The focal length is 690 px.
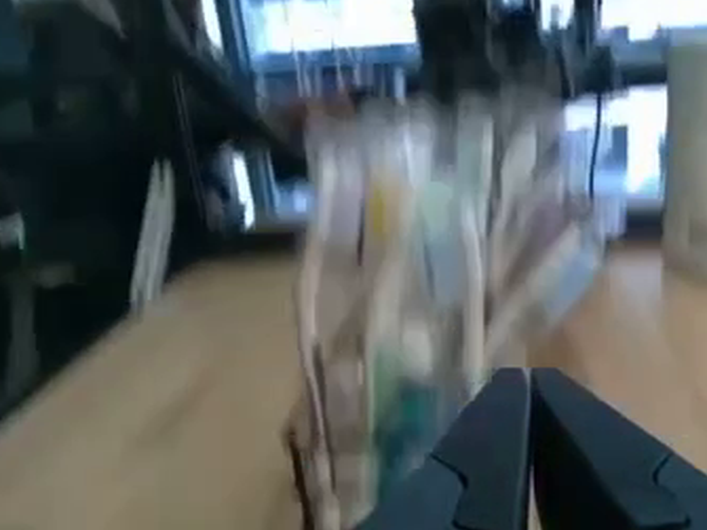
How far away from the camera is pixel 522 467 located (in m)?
0.07

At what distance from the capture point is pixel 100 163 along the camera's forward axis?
0.88 m

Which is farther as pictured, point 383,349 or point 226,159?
point 226,159

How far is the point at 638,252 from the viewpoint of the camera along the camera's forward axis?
2.156 feet

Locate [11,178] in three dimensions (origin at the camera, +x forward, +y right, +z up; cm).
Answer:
(85.9, -38.4, 9.9)

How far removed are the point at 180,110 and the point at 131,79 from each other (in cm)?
5.3

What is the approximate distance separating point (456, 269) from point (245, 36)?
3453 mm

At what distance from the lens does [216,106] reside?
2.446 feet

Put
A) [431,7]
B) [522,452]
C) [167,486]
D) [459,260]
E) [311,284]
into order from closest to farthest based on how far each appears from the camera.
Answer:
1. [522,452]
2. [459,260]
3. [311,284]
4. [167,486]
5. [431,7]

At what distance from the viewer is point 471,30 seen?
553 millimetres

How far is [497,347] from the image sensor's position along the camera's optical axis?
0.23m

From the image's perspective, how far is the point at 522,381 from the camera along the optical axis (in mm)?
96

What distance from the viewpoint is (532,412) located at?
86 mm

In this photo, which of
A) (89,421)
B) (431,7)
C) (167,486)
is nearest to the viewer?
(167,486)

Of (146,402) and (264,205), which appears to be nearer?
(146,402)

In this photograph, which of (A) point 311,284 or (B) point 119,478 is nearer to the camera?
(A) point 311,284

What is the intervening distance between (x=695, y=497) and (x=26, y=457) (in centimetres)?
48.5

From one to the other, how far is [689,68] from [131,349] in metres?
0.52

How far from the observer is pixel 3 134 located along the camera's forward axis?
0.85m

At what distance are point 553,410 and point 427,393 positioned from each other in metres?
0.17

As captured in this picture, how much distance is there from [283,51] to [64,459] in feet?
10.55

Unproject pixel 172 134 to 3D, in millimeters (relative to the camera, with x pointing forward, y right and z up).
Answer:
(754, -183, 136)

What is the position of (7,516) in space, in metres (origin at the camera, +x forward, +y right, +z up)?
(0.416, -0.191, -0.141)
